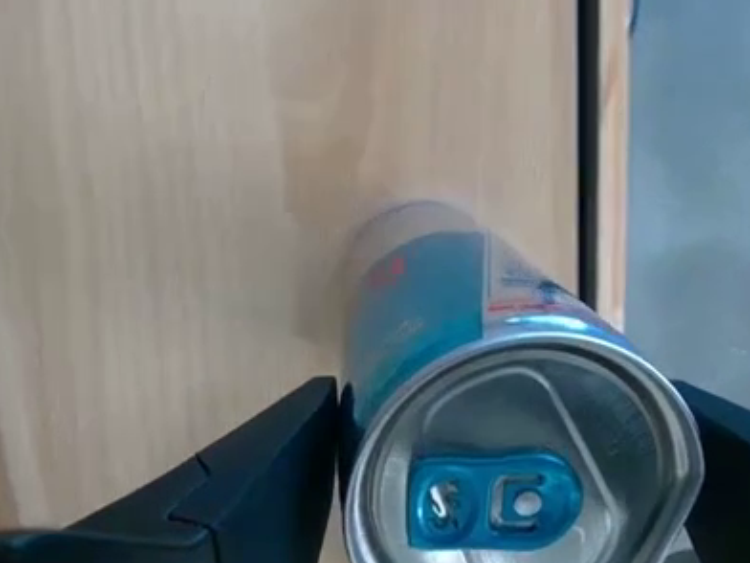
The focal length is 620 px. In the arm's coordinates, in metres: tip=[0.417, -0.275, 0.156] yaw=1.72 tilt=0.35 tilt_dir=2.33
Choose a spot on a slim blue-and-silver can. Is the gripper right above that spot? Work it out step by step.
Slim blue-and-silver can: pixel (521, 456)
Spot straight below the gripper: (514, 404)
Error right in the image ≈ -0.009 m
Error up in the image ≈ 0.002 m
Image right, in the arm's axes = (cos(yaw), sin(yaw)) = (cos(1.72), sin(1.72)) = (-0.149, 0.989)
Image up, in the arm's axes = (-sin(yaw), cos(yaw)) = (-0.989, -0.149)
Move = error right × image right + error up × image up = -0.009 × (-0.149, 0.989) + 0.002 × (-0.989, -0.149) = (-0.001, -0.009) m
Target = tip + move = (0.417, -0.275) + (-0.001, -0.009) = (0.416, -0.284) m
Length of the move = √((-0.001)² + (-0.009)²) = 0.009 m
Lined up (within 0.02 m)? 0.009 < 0.02, so yes
